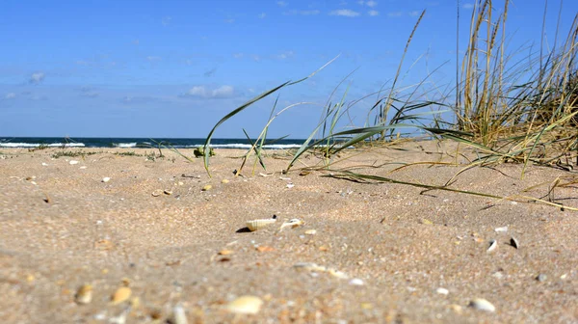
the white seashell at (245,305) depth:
56.8 cm
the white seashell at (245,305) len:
2.8 cm
